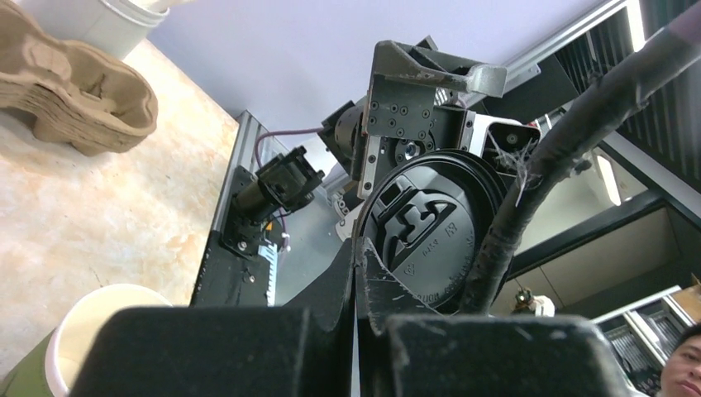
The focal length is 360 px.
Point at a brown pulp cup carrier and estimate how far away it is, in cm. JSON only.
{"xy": [91, 120], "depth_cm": 35.2}
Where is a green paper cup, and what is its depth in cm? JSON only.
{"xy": [42, 376], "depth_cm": 20.9}
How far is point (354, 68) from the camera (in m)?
0.79
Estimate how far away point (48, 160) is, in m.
0.37
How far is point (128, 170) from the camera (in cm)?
45.6
